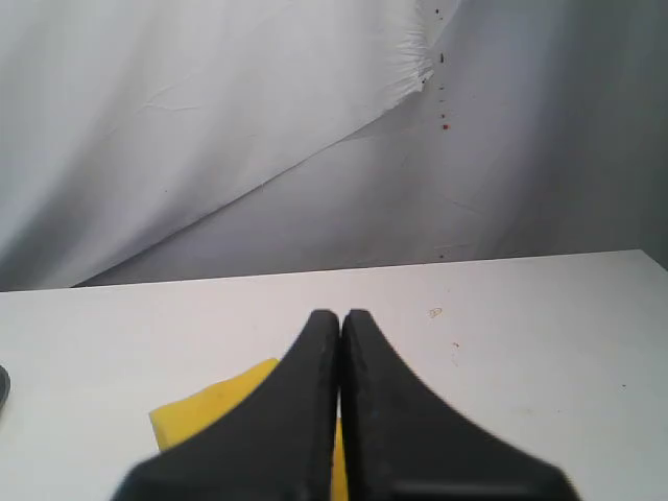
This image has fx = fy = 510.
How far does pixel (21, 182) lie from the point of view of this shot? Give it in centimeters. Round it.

88

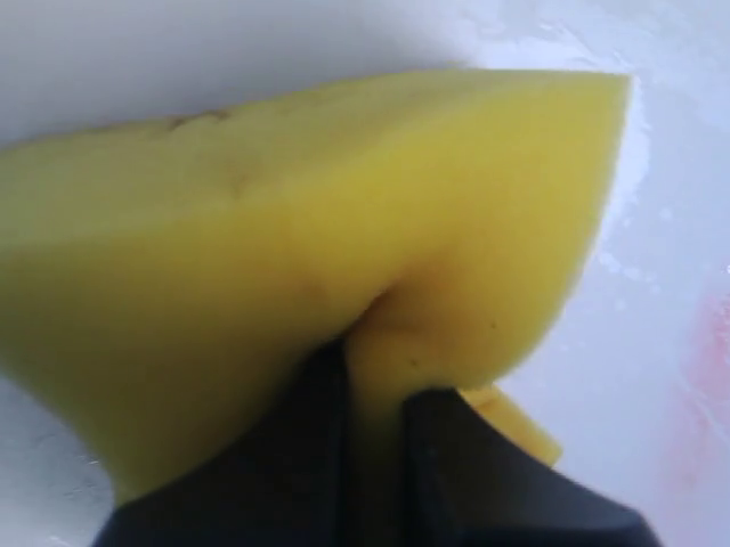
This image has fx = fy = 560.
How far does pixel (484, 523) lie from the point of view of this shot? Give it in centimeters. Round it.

5

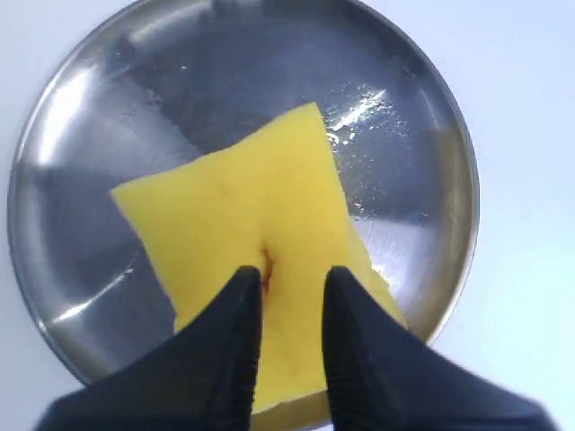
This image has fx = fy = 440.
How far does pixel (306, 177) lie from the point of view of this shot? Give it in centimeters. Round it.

19

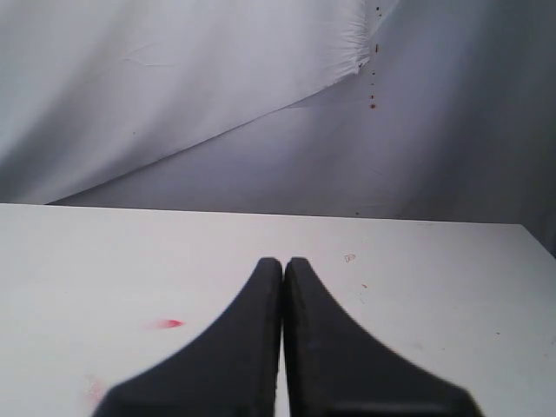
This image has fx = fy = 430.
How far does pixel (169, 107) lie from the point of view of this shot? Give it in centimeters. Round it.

86

